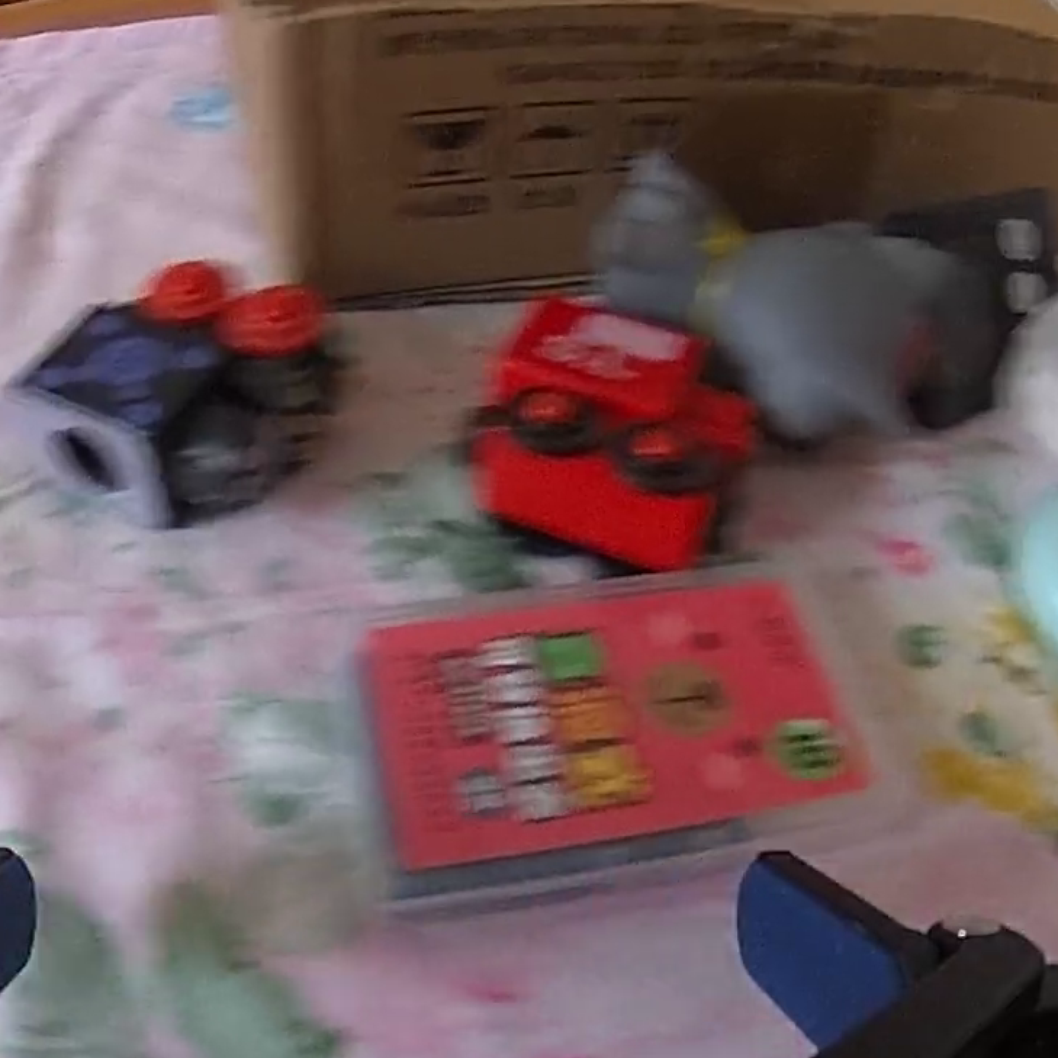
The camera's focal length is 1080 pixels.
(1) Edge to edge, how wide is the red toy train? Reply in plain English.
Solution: 47 mm wide.
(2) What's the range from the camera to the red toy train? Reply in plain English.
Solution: The camera is 185 mm from the red toy train.
